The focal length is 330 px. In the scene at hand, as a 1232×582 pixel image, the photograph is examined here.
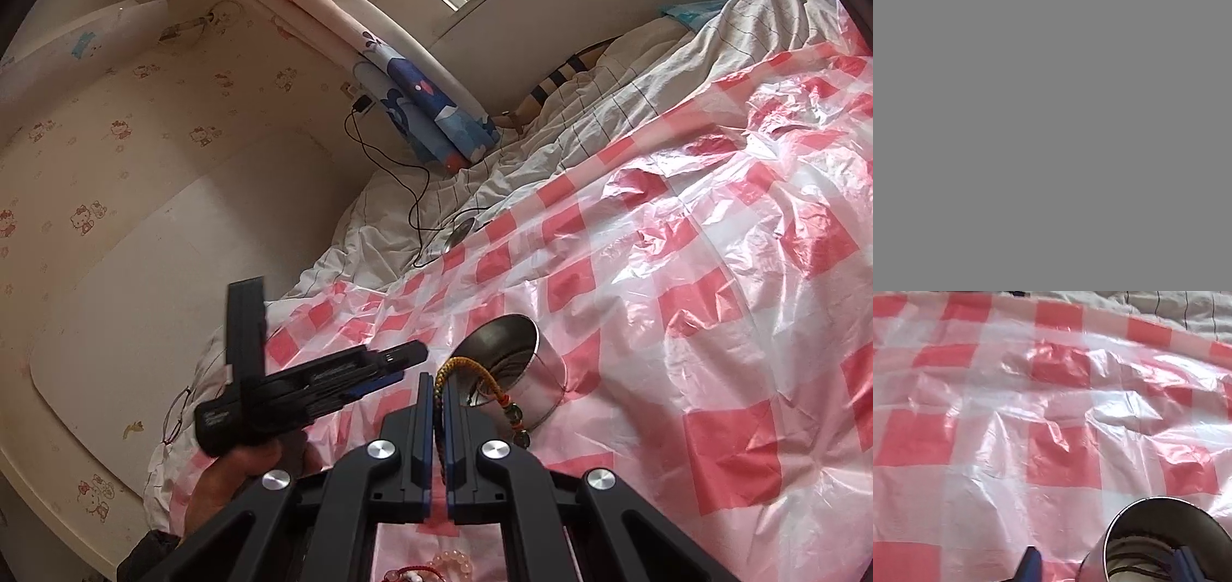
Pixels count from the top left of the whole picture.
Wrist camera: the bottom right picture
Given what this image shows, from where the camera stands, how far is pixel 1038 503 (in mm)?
215

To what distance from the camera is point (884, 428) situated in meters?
0.222

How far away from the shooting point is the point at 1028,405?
0.272 m

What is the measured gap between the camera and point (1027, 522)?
0.664 feet

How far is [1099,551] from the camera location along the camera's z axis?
158 millimetres

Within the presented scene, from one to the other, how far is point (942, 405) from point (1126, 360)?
7.72 inches

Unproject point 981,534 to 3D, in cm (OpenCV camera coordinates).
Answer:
(-4.3, 5.6, 18.3)

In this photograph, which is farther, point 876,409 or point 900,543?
point 876,409

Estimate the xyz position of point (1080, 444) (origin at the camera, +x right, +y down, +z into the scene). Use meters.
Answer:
(0.022, 0.006, 0.257)

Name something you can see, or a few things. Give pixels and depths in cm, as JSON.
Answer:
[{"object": "red-and-white checked plastic sheet", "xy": [921, 445], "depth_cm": 21.7}]

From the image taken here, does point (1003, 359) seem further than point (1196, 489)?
Yes

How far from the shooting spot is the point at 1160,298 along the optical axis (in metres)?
0.518

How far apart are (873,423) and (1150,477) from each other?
22.4 centimetres

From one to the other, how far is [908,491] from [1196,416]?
27.9cm

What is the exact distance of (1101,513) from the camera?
0.735 ft

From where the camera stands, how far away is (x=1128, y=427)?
0.282m

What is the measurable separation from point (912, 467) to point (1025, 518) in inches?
3.27

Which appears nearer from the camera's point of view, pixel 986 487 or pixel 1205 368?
pixel 986 487
